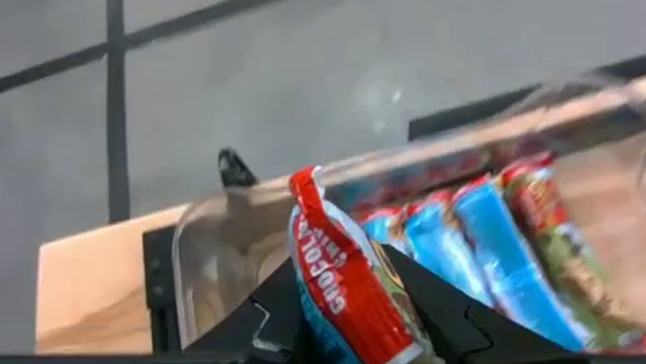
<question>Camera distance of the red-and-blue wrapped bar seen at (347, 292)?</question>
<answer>About 0.068 metres</answer>
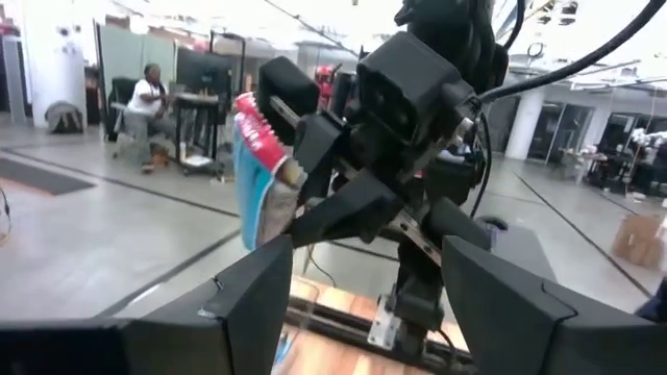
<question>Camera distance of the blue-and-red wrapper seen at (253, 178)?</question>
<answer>About 0.120 metres</answer>
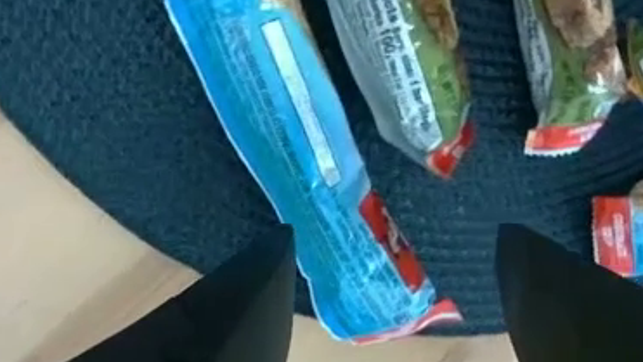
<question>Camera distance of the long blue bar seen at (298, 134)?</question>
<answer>About 0.148 metres</answer>
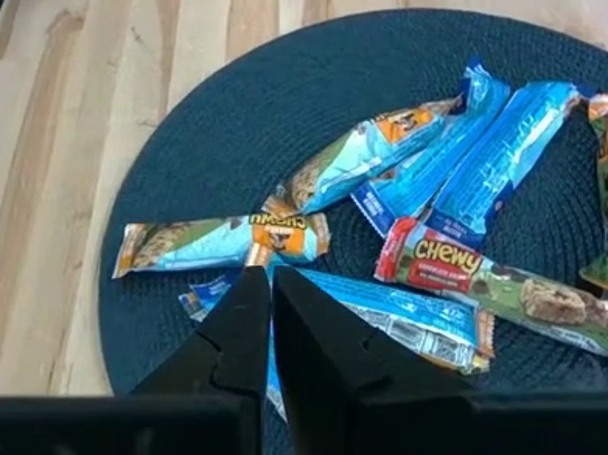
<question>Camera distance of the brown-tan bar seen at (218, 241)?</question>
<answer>About 0.293 metres</answer>
